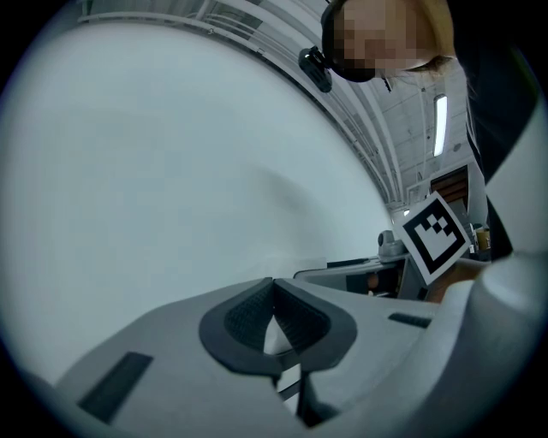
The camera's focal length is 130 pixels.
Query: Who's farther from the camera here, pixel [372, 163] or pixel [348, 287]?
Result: pixel [372, 163]
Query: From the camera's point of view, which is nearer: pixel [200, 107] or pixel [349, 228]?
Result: pixel [200, 107]
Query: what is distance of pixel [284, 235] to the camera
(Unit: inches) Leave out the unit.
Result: 10.5
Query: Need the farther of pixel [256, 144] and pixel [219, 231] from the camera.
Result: pixel [256, 144]
